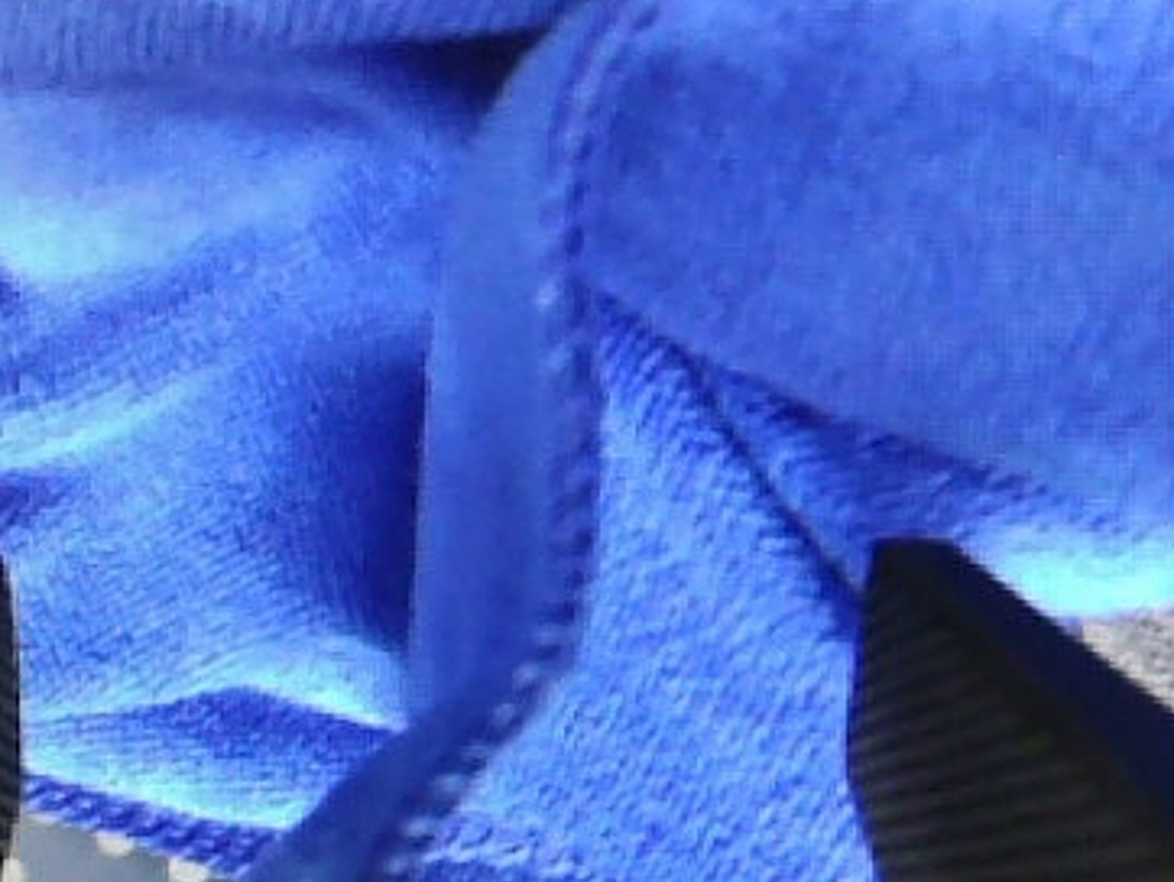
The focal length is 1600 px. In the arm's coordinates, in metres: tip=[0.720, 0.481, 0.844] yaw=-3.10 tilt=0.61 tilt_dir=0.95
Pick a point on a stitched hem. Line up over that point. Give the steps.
Stitched hem: pixel (501, 478)
Spot straight below the gripper: (427, 664)
Error right in the image ≈ 0.004 m
Error up in the image ≈ 0.025 m
Image right, in the arm's axes = (cos(yaw), sin(yaw)) = (cos(-3.10), sin(-3.10)) = (-0.999, -0.042)
Image up, in the arm's axes = (-sin(yaw), cos(yaw)) = (0.042, -0.999)
Move = error right × image right + error up × image up = 0.004 × (-0.999, -0.042) + 0.025 × (0.042, -0.999) = (-0.003, -0.025) m
New position = tip + move = (0.720, 0.481) + (-0.003, -0.025) = (0.717, 0.456) m
Length of the move = √((-0.003)² + (-0.025)²) = 0.025 m
Lined up before moving (within 0.02 m)? 0.025 ≥ 0.02, so no
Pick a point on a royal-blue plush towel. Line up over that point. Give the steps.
Royal-blue plush towel: pixel (374, 24)
Spot straight below the gripper: (427, 664)
Error right in the image ≈ -0.013 m
Error up in the image ≈ 0.042 m
Image right, in the arm's axes = (cos(yaw), sin(yaw)) = (cos(-3.10), sin(-3.10)) = (-0.999, -0.042)
Image up, in the arm's axes = (-sin(yaw), cos(yaw)) = (0.042, -0.999)
Move = error right × image right + error up × image up = -0.013 × (-0.999, -0.042) + 0.042 × (0.042, -0.999) = (0.015, -0.041) m
New position = tip + move = (0.720, 0.481) + (0.015, -0.041) = (0.735, 0.440) m
Length of the move = √(0.015² + (-0.041)²) = 0.044 m
Lined up before moving (within 0.02 m)? 0.044 ≥ 0.02, so no
